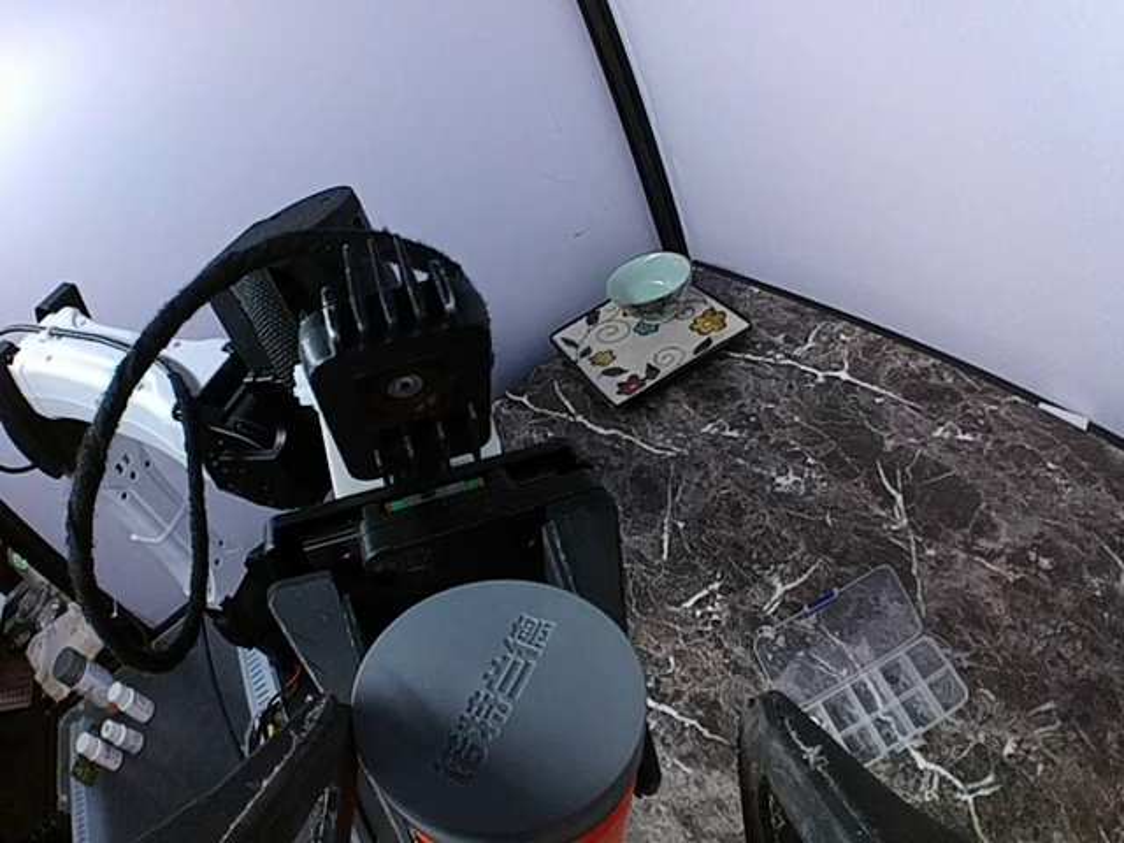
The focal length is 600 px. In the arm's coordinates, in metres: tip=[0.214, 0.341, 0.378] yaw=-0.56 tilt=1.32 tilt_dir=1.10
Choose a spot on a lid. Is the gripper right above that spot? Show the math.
Lid: pixel (497, 698)
Where the gripper would land: (547, 728)
Offset right in the image ≈ -0.008 m
Offset up in the image ≈ 0.005 m
Image right, in the arm's axes = (cos(yaw), sin(yaw)) = (cos(-0.56), sin(-0.56)) = (0.847, -0.531)
Image up, in the arm's axes = (-sin(yaw), cos(yaw)) = (0.531, 0.847)
Move = offset right · image right + offset up · image up = -0.008 · (0.847, -0.531) + 0.005 · (0.531, 0.847) = (-0.004, 0.008) m
Target = tip + move = (0.214, 0.341) + (-0.004, 0.008) = (0.210, 0.349) m
Length of the move = √((-0.004)² + 0.008²) = 0.009 m
Lined up (within 0.02 m)? 0.009 < 0.02, so yes
